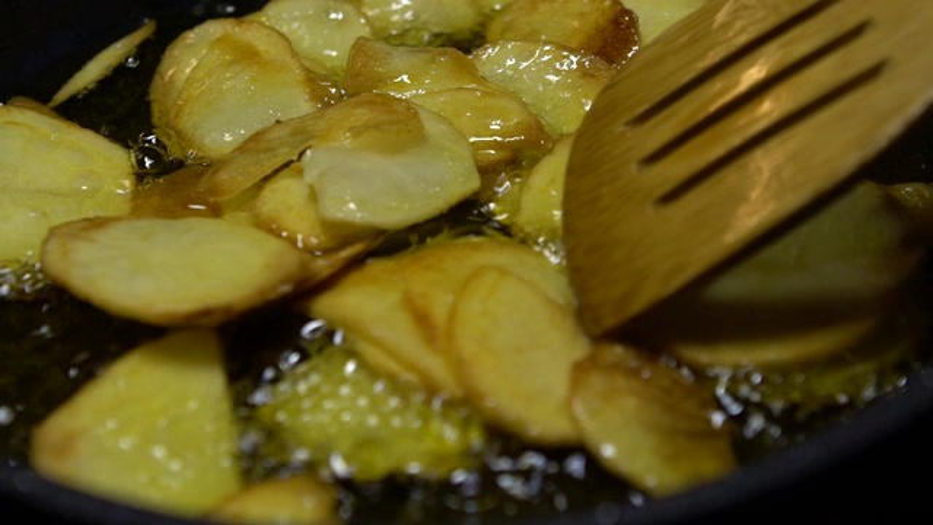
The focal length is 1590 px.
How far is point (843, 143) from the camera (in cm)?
30.0
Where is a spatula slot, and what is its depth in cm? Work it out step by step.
Location: (752, 92)
Edges: (639, 165), (869, 22)
Size in the image = sqrt((869 - 639)**2 + (165 - 22)**2) = 271 px
Actual size ~ 5.5 cm
Distance = focal length * actual size / size in the image = 1590 * 5.5 / 271 = 32.3 cm
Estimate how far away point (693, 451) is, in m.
0.30
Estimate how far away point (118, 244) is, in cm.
32.6
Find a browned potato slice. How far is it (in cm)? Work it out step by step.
Location: (171, 267)
Edges: (43, 261), (308, 276)
Size in the image = sqrt((308 - 43)**2 + (276 - 261)**2) = 265 px
Actual size ~ 5.3 cm
Distance = focal length * actual size / size in the image = 1590 * 5.3 / 265 = 31.8 cm
